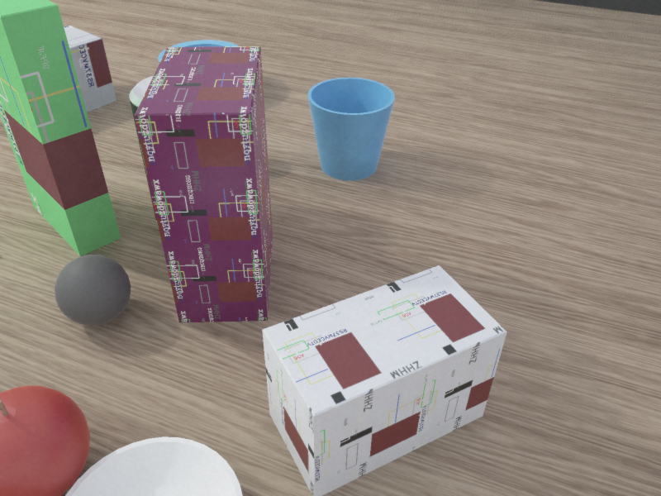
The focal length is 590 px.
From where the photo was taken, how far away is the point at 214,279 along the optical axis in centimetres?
40.3

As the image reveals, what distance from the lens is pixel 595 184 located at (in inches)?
22.85

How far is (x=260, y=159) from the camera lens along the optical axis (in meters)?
0.390

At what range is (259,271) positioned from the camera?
1.315ft

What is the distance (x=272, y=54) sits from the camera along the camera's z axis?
835 mm

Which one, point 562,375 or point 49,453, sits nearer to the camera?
point 49,453

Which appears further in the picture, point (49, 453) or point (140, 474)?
point (140, 474)

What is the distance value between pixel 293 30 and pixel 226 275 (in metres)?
0.626

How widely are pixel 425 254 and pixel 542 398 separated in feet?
0.514

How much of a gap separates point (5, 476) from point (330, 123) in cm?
37.2

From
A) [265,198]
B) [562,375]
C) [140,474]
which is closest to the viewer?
[140,474]

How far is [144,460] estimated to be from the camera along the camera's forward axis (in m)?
0.328

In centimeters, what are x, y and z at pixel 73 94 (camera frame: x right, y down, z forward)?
(-18.3, -10.9, 41.8)

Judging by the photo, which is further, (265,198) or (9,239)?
(9,239)

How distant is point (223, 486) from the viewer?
1.035 ft

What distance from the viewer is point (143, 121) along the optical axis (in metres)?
0.328

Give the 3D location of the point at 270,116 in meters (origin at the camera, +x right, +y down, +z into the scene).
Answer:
(-0.070, -0.153, 0.686)

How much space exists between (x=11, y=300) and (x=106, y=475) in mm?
194

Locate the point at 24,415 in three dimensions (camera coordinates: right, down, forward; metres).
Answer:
(-0.155, 0.085, 0.298)

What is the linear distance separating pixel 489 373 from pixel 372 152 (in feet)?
0.927

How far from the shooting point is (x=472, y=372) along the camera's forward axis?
12.94 inches

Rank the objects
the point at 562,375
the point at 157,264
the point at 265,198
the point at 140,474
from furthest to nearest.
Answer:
the point at 157,264
the point at 265,198
the point at 562,375
the point at 140,474

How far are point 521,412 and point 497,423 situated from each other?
0.019m
